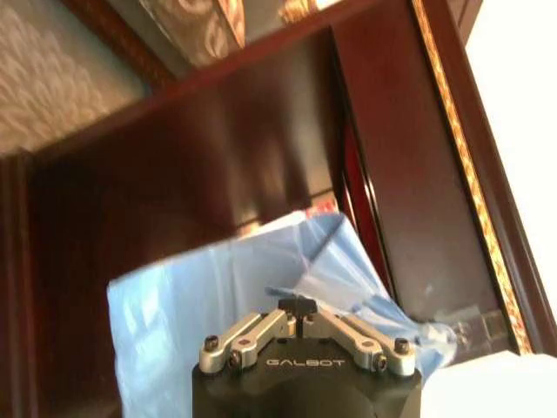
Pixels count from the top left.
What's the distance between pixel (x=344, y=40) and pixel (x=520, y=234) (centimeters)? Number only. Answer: 33
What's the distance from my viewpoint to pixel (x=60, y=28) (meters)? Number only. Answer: 0.75
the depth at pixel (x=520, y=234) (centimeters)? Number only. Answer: 37
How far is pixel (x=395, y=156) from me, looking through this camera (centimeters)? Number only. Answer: 43
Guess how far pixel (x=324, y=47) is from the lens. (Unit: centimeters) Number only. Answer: 49
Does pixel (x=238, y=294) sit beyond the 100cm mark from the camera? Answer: nope
